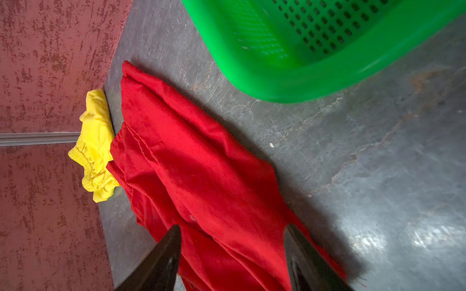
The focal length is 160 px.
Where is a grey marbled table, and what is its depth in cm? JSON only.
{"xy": [378, 176], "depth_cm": 13.9}
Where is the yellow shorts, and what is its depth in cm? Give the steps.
Pixel: (97, 143)
Endpoints: (86, 97), (98, 202)
Span in pixels = sqrt((98 - 86)^2 + (202 - 97)^2) = 106 px
Real span ≈ 36.2 cm
Depth = focal length * real span / span in pixels = 160 * 36.2 / 106 = 54.6 cm
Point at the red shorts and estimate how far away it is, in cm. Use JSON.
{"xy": [201, 164], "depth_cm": 22.7}
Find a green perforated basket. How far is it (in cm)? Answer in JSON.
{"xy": [277, 83], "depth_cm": 9.1}
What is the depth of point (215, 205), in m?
0.19
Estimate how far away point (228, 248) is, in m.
0.19
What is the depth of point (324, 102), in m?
0.16
